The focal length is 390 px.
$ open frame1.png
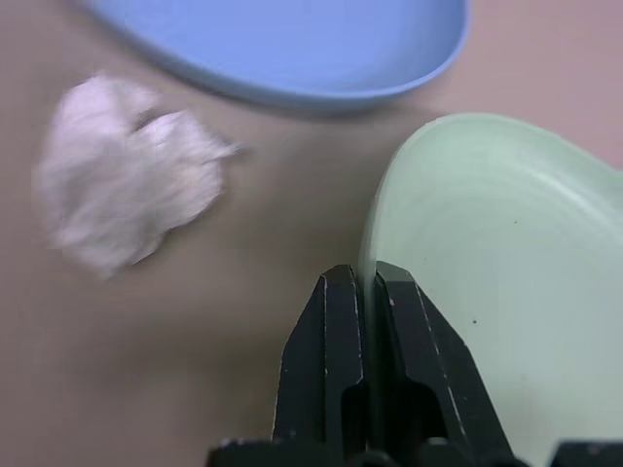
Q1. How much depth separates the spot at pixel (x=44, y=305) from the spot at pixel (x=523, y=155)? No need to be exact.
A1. Around 63 mm deeper.

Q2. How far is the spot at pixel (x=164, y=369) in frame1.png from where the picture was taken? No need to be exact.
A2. Around 105 mm.

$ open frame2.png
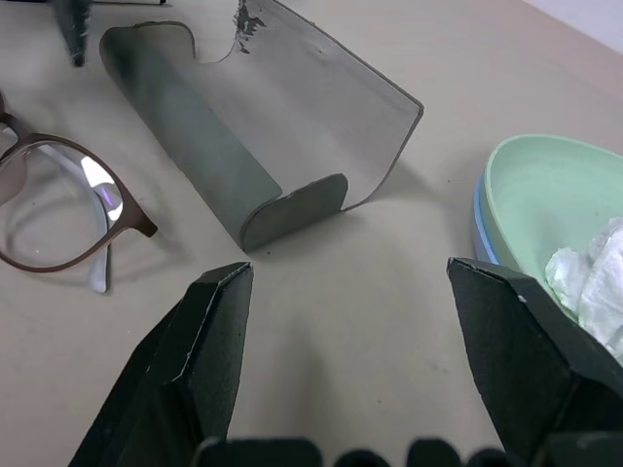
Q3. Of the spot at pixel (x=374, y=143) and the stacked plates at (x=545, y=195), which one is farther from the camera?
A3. The stacked plates at (x=545, y=195) are the farther one.

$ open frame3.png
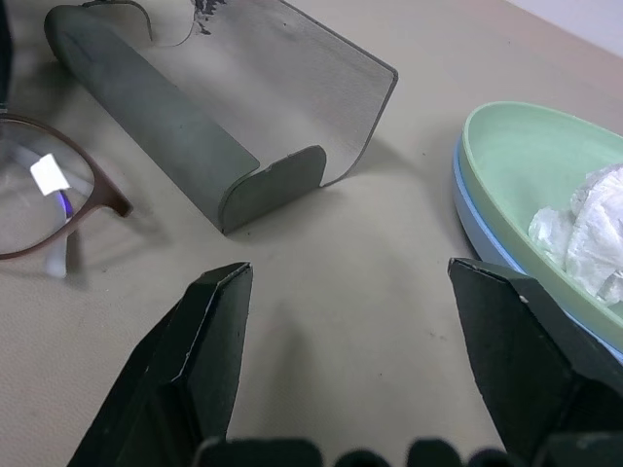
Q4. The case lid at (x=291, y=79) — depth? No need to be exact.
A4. Estimated at 204 mm.

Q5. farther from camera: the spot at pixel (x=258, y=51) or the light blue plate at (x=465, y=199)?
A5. The spot at pixel (x=258, y=51) lies farther out.

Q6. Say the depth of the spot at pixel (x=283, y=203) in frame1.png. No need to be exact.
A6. Somewhere near 137 mm.

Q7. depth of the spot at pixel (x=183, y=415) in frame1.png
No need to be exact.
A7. It's 103 mm away.

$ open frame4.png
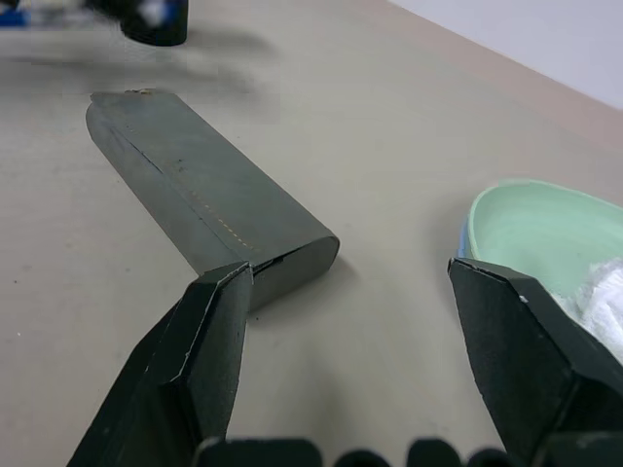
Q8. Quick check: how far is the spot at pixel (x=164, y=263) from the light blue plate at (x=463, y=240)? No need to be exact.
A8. 141 mm

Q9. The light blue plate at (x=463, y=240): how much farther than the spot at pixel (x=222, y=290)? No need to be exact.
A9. Looks like 108 mm.

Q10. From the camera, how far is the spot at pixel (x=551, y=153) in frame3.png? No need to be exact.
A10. Maybe 242 mm.

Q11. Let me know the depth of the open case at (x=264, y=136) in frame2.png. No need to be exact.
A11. I'd estimate 213 mm.

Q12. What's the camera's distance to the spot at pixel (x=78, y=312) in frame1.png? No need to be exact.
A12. It's about 103 mm away.

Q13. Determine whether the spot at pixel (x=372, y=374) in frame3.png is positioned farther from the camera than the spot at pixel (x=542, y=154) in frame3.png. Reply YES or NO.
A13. NO

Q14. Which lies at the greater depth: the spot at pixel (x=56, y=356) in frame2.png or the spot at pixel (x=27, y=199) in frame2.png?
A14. The spot at pixel (x=27, y=199) in frame2.png, by depth.

